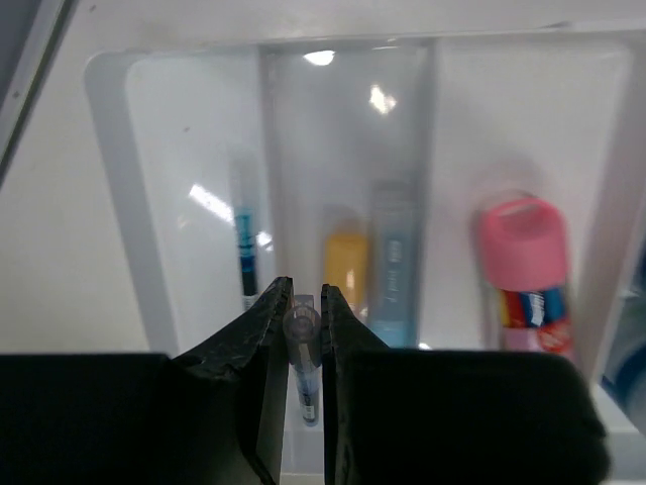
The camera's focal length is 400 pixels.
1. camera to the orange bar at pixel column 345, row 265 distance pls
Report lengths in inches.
8.9 in
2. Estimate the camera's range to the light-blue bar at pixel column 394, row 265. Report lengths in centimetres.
22.7 cm
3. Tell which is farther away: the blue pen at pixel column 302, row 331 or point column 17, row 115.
Point column 17, row 115
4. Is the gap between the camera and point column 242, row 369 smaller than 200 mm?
Yes
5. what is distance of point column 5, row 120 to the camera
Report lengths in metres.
0.231 m
